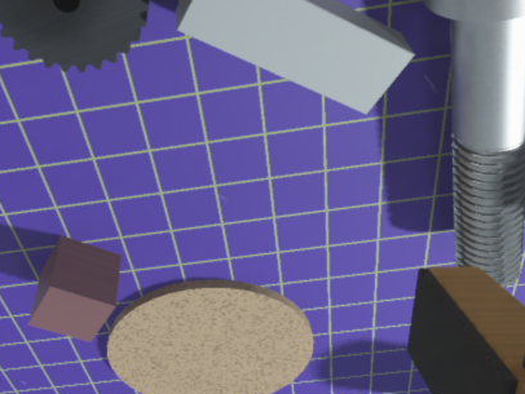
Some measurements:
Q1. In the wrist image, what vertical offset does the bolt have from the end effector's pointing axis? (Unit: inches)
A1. up: 1.6 inches

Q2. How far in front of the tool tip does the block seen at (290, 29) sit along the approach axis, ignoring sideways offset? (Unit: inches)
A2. about 2.1 inches

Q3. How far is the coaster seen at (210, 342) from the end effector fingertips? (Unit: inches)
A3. about 5.5 inches

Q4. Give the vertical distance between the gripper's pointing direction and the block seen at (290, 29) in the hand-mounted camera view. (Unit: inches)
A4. up: 1.8 inches

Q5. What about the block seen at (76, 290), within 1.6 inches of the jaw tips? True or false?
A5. false

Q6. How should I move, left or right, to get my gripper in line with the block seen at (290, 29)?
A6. right

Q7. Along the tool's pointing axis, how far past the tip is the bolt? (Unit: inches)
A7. about 1.7 inches

